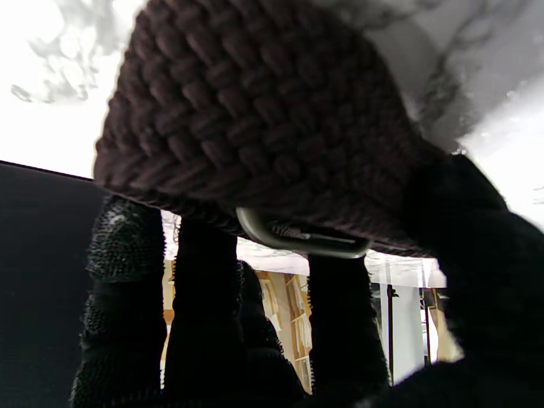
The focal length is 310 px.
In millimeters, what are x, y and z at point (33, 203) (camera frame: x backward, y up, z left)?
(-137, 0, 108)

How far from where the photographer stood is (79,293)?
0.460 ft

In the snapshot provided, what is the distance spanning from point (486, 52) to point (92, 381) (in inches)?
4.96

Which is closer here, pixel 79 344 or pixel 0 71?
pixel 0 71

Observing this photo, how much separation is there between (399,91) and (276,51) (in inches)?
1.62

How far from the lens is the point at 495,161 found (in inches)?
4.66

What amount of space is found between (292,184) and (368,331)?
0.080 meters

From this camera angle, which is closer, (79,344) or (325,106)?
(325,106)

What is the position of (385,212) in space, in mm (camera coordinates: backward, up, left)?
(-76, -2, -28)

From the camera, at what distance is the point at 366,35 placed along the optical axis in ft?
0.210

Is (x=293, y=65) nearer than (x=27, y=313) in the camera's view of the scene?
Yes

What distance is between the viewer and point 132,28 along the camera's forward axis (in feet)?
0.213

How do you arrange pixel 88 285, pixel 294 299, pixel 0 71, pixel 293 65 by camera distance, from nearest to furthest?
pixel 293 65 → pixel 0 71 → pixel 88 285 → pixel 294 299

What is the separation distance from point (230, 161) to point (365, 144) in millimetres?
31

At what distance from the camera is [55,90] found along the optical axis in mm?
86

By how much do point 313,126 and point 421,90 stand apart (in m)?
0.040

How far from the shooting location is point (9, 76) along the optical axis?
0.265 feet

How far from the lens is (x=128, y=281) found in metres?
0.091

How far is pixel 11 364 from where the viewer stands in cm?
12.1

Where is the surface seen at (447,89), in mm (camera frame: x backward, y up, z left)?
(-81, 30, -45)

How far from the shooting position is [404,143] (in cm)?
7.8

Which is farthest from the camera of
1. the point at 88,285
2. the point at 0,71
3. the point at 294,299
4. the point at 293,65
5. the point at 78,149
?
the point at 294,299

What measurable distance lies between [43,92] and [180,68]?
0.192ft
